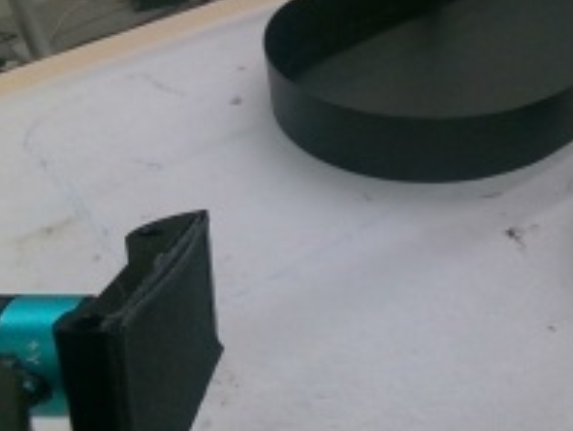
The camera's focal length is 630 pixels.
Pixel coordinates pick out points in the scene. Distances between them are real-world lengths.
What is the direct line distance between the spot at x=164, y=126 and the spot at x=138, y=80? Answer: 54 mm
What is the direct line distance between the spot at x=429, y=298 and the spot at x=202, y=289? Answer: 120 mm
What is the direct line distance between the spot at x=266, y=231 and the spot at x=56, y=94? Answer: 169 mm
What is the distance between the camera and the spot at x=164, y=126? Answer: 309 mm
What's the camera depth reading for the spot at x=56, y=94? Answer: 349 mm
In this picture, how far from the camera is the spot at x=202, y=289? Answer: 103 mm
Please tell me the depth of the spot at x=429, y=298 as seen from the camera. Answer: 205 mm
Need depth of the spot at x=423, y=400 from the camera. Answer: 176 mm
